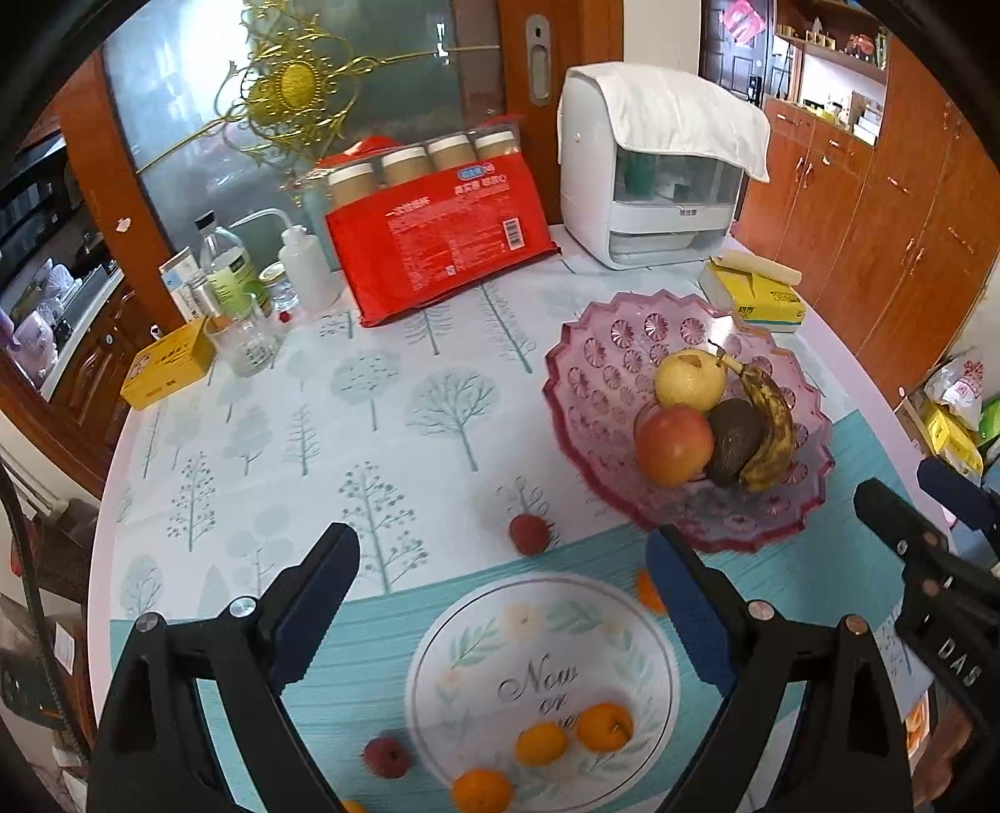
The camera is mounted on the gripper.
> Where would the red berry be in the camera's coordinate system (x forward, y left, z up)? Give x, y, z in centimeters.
(27.5, -2.4, -8.2)
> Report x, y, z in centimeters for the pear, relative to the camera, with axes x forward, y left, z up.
(31.2, -17.1, 4.0)
